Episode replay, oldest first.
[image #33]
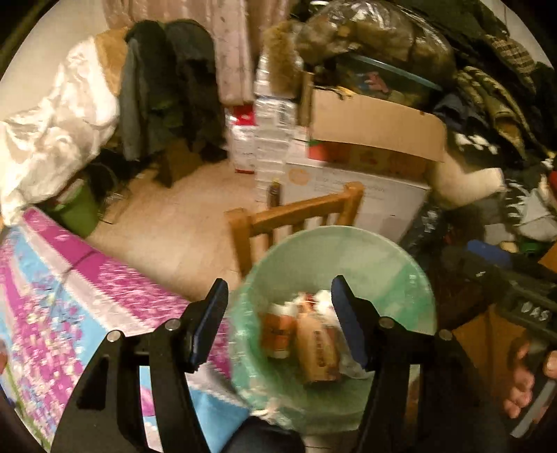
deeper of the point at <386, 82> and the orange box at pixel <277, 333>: point at <386, 82>
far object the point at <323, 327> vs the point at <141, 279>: point at <323, 327>
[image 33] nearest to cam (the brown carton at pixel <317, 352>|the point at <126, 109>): brown carton at pixel <317, 352>
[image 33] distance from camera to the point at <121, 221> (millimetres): 1002
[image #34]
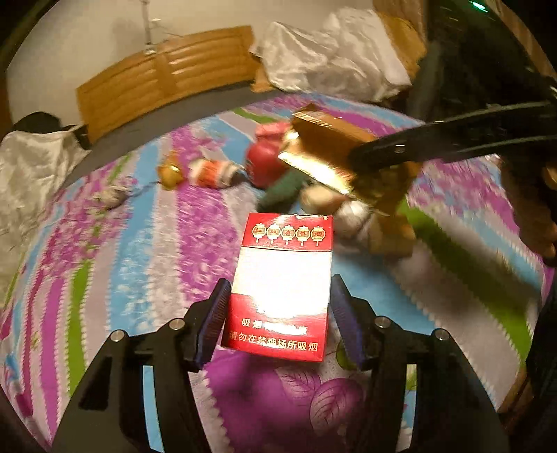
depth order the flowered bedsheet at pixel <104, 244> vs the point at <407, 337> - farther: flowered bedsheet at pixel <104, 244>
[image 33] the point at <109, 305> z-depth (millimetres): 210
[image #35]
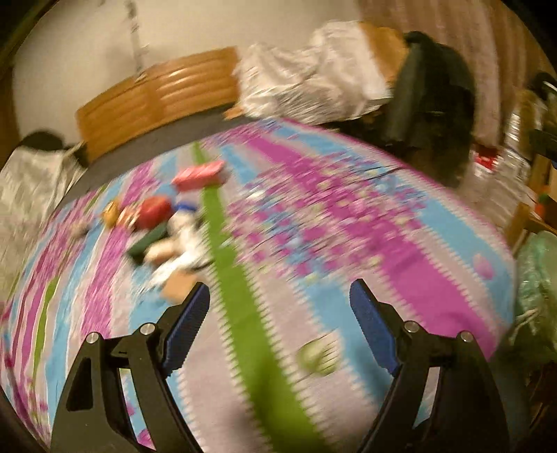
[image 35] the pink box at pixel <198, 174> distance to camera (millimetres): 459
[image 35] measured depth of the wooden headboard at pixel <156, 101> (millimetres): 1282
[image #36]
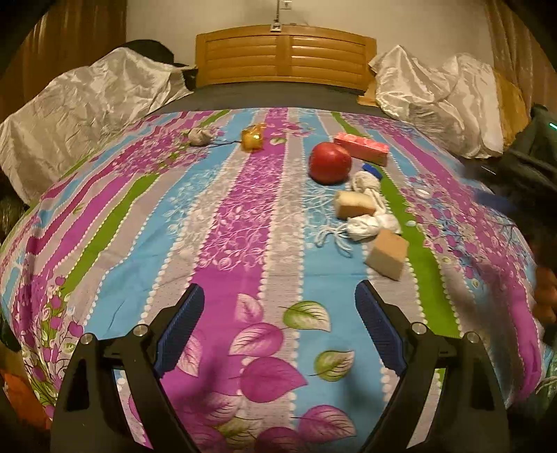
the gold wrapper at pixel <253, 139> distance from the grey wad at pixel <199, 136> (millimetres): 156
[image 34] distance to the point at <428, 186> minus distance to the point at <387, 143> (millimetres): 189
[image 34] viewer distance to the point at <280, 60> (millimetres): 1025
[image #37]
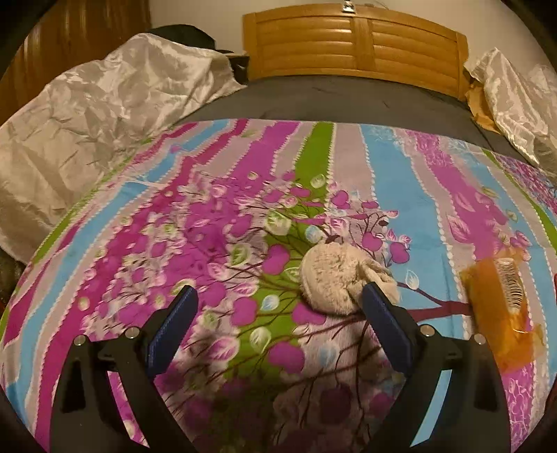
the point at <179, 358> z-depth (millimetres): 128
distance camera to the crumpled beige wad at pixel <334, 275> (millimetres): 140
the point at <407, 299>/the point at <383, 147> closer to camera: point at <407, 299>
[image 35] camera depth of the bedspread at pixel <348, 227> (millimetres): 295
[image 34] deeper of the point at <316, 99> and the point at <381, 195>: point at <316, 99>
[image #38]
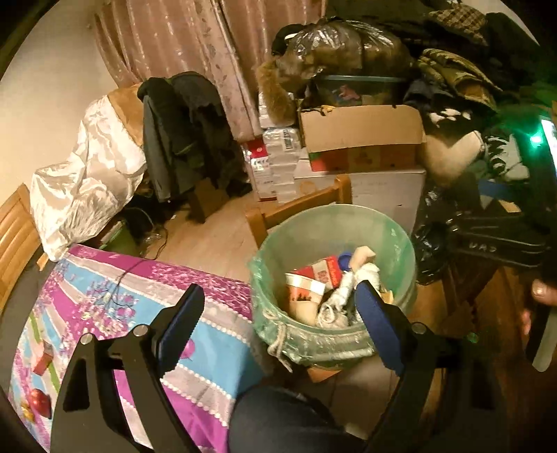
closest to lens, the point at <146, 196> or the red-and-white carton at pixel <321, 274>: red-and-white carton at pixel <321, 274>
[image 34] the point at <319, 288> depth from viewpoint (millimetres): 107
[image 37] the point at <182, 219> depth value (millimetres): 242
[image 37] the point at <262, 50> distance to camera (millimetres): 1050
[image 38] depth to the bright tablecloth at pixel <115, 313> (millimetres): 306
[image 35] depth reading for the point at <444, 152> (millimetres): 1009
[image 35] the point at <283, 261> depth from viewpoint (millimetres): 268
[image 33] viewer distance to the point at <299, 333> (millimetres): 301
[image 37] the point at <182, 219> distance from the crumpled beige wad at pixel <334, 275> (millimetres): 192
